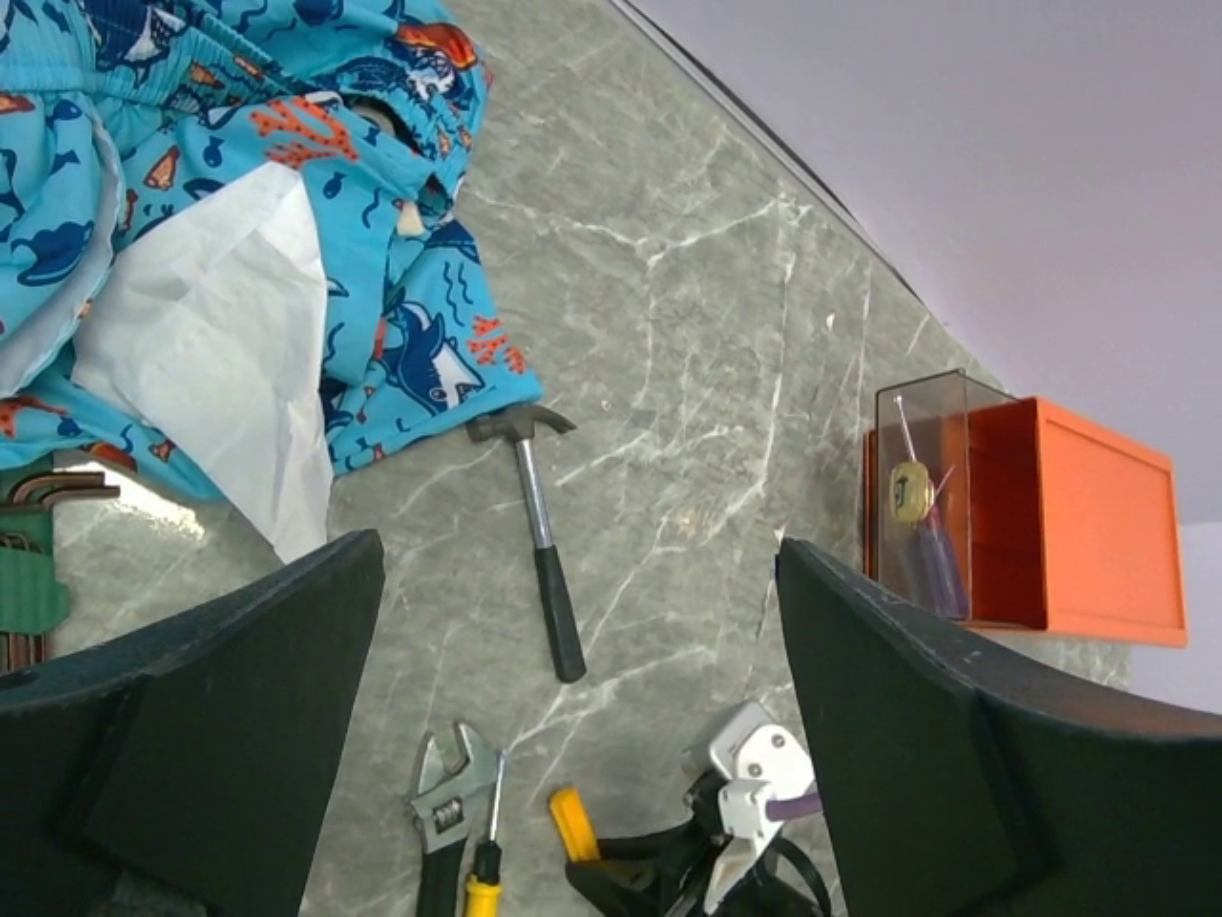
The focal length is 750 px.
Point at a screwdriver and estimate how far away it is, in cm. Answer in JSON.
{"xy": [485, 870], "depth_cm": 38.8}
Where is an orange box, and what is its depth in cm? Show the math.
Location: (1054, 514)
Endpoints: (1017, 630), (1038, 397)
Apparent size = sqrt((1038 - 1017)^2 + (630 - 397)^2) = 234 px
Real size: about 16.1 cm
Depth = focal length * real size / apparent size = 750 * 16.1 / 234 = 51.6 cm
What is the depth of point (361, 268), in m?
0.365
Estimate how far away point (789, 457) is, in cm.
58.4
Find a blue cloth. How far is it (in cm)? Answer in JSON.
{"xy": [188, 94], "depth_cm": 33.0}
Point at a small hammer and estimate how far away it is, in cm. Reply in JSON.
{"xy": [516, 421], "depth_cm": 43.5}
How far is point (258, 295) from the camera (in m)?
0.312
